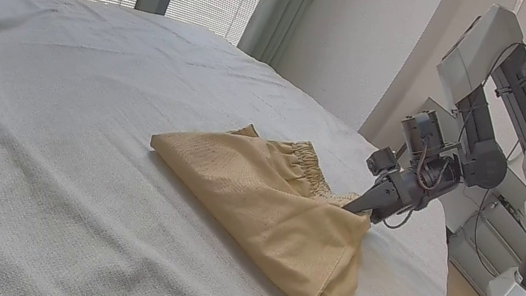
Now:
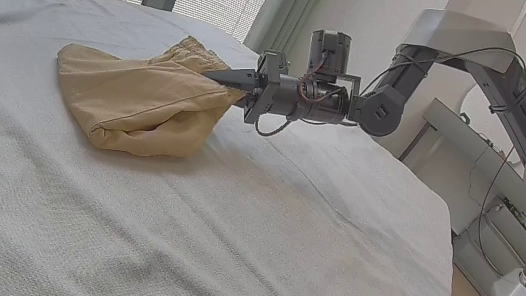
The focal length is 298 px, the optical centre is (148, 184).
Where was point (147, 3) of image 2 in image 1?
[140, 6]
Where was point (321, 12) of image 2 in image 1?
[314, 14]
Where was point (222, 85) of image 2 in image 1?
moved
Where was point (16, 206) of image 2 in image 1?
[6, 216]
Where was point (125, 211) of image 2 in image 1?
[114, 219]
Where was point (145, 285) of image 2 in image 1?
[134, 293]
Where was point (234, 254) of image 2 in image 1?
[224, 261]
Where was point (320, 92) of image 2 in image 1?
moved
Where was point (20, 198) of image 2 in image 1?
[10, 208]
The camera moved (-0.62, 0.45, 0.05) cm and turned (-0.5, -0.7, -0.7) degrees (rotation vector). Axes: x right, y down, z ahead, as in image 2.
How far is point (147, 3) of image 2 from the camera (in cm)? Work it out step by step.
Same point in image 1: (140, 6)
Lens distortion: too large to triangulate
Estimated depth ~ 138.1 cm
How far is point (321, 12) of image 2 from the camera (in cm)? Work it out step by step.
Same point in image 1: (314, 14)
Lens distortion: too large to triangulate
Estimated depth ~ 168.0 cm
